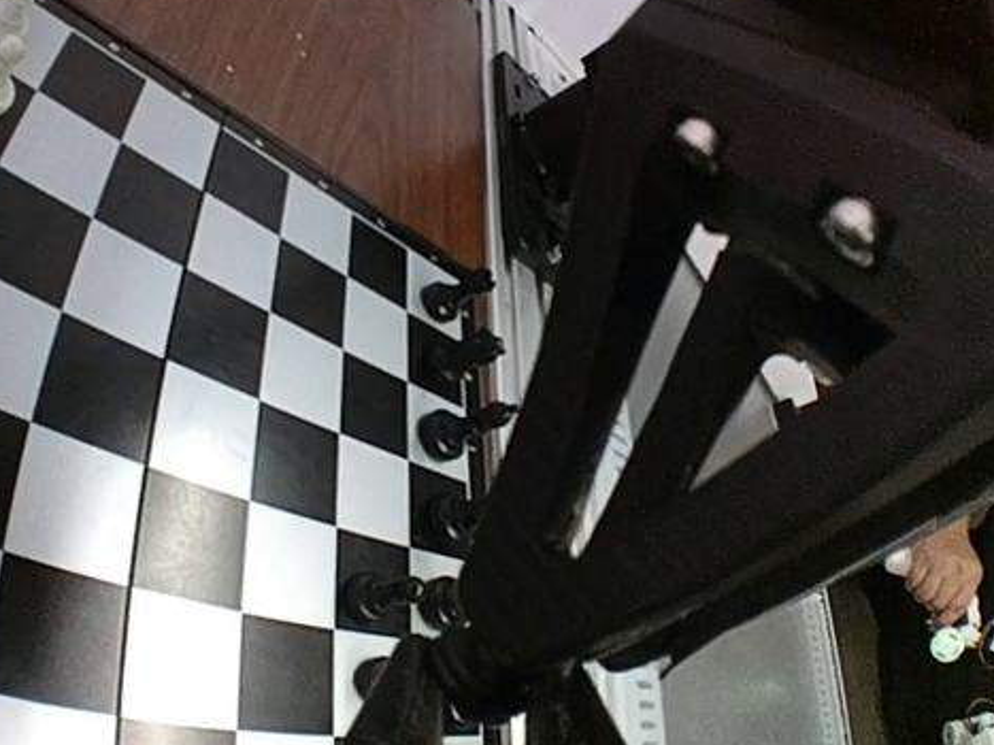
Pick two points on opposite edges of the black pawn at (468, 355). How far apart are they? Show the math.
Physical size ≈ 3.0 cm
Opposite edges: (431, 368), (504, 344)
Apparent size = √((504 − 431)² + (368 − 344)²) = 77 px
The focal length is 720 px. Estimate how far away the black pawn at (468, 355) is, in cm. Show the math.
Depth = focal length × physical size / apparent size = 720 × 3.0 / 77 = 28.1 cm
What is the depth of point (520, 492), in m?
0.083
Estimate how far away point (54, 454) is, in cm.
14.5
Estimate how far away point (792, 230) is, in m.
0.072
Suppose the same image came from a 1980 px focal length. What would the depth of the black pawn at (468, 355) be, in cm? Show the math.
Depth = focal length × physical size / apparent size = 1980 × 3.0 / 77 = 77.1 cm
